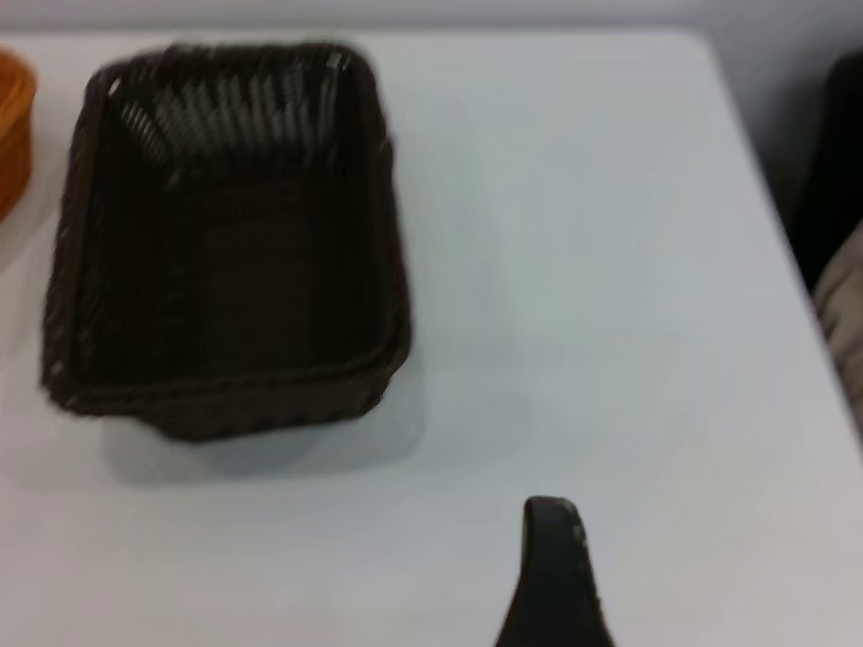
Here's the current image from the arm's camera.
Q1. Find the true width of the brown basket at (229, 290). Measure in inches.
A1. 7.5 inches

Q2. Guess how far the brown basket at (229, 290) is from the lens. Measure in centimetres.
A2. 55.6 centimetres

